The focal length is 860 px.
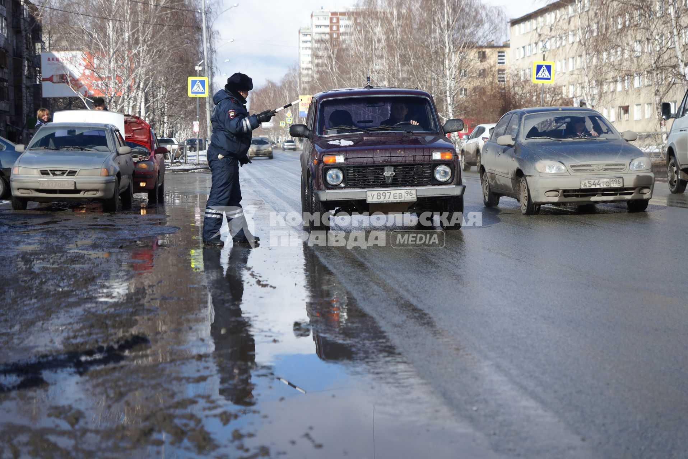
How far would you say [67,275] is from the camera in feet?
24.5

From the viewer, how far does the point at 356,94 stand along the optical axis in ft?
37.5

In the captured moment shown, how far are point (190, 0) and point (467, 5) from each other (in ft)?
57.3

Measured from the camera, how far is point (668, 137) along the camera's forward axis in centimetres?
1705

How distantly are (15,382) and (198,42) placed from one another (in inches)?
2181

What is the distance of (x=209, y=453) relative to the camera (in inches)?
125

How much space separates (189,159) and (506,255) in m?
49.9

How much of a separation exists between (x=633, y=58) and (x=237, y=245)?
26676 millimetres

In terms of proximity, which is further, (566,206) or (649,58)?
(649,58)

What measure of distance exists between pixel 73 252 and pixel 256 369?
5.34 metres

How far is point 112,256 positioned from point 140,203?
8.96 metres

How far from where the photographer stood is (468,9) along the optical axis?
5428 centimetres

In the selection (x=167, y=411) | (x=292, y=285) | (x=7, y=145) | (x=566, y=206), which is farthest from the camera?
(x=7, y=145)

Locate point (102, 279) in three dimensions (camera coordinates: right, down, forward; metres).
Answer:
(-2.03, 0.42, 7.24)

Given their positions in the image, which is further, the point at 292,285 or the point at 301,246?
the point at 301,246

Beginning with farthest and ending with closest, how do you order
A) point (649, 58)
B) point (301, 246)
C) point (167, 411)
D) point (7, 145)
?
point (649, 58)
point (7, 145)
point (301, 246)
point (167, 411)

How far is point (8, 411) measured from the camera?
3.67m

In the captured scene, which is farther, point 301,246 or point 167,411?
point 301,246

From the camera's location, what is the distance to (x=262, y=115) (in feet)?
32.1

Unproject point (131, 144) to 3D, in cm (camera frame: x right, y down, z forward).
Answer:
(-495, -199, 2014)

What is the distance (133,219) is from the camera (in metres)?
13.2

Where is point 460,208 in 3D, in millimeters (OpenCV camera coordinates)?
(1440, -264, 10656)

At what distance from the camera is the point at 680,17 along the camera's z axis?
95.9 ft
